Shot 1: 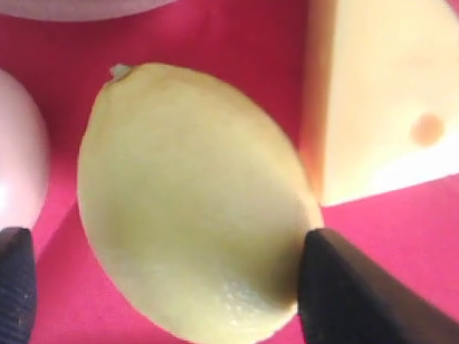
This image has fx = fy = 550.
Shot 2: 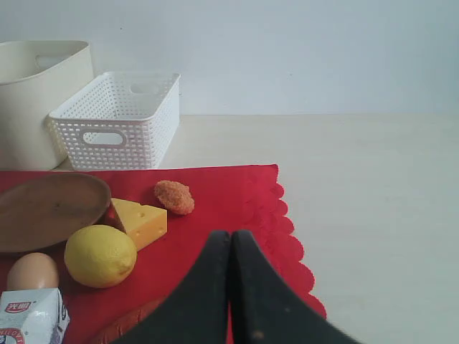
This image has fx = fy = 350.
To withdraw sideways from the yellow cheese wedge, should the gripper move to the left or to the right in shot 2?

right

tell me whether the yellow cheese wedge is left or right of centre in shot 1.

right

